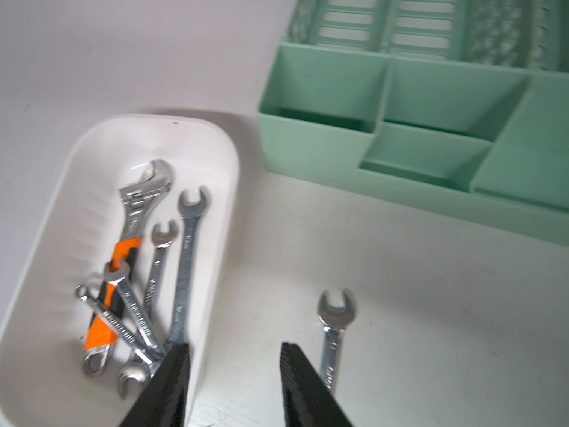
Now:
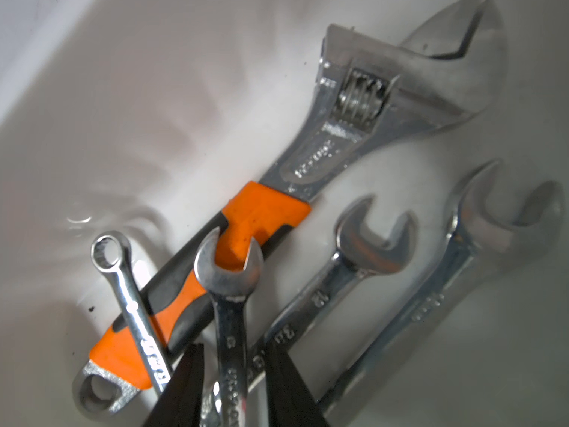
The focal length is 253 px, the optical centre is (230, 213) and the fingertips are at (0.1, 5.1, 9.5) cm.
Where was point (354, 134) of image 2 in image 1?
[140, 210]
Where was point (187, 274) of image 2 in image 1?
[107, 283]
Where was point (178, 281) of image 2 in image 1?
[106, 287]
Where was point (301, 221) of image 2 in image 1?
[138, 244]
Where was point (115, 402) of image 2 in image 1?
[101, 364]
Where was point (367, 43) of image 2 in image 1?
[130, 187]
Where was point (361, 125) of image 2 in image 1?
[140, 207]
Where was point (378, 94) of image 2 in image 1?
[140, 197]
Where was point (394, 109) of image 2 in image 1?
[146, 198]
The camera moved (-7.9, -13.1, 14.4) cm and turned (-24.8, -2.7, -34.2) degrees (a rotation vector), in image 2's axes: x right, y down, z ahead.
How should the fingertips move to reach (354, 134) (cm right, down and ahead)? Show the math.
Match in image 1: (140, 210)
Lens distortion: small
With the camera's turn undone = (140, 210) rotated by (24.8, 2.7, 34.2) degrees = (195, 44)
Disparity in x = 195 - 354 = -159 px
Pixels from centre = 195 - 230 = -35 px
Depth = (focal length * move right - pixels from centre * move ahead) / disparity = (253 * (-7.9) - (-35) * 14.4) / (-159) = (-1998.7 - (-504)) / (-159) = -1494.7 / (-159) = 9.4 cm
Right of the camera: about 4.6 cm
Down from the camera: about -2.7 cm
From the fingertips = (right, down, depth) - fingertips = (4.6, -2.7, 9.4) - (0.1, 5.1, 9.5) = (4.5, -7.8, -0.1) cm
Between the fingers? no
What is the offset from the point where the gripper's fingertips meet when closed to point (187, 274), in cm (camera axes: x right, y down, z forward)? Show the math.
Match in image 1: (107, 283)
Lens distortion: small
With the camera's turn undone = (107, 283) rotated by (24.8, 2.7, 34.2) degrees = (131, 98)
Disparity in y = 98 - 274 = -176 px
Pixels from centre = 98 - 213 = -115 px
Depth = (focal length * move down - pixels from centre * move ahead) / disparity = (253 * (-13.1) - (-115) * 14.4) / (-176) = (-3314.3 - (-1656)) / (-176) = -1658.3 / (-176) = 9.4 cm
Right of the camera: about -1.6 cm
Down from the camera: about 2.1 cm
From the fingertips = (right, down, depth) - fingertips = (-1.6, 2.1, 9.4) - (0.1, 5.1, 9.5) = (-1.7, -3.0, -0.1) cm
Between the fingers? no
